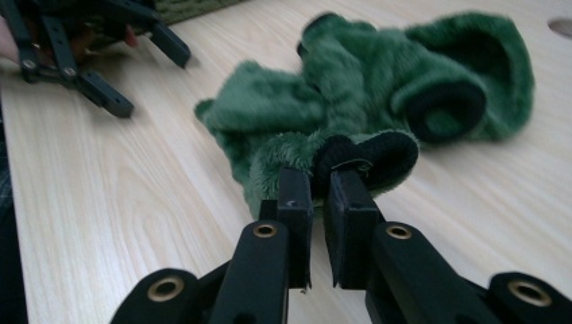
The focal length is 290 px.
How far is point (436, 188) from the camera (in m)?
0.19
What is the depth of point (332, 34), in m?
0.23
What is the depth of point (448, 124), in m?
0.18
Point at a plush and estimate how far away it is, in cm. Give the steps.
Pixel: (394, 91)
Edge pixels: (229, 159), (517, 30)
Apparent span = sqrt((517 - 229)^2 + (159 - 30)^2) = 316 px
Real span ≈ 22.2 cm
Depth = focal length * real span / apparent span = 290 * 22.2 / 316 = 20.4 cm
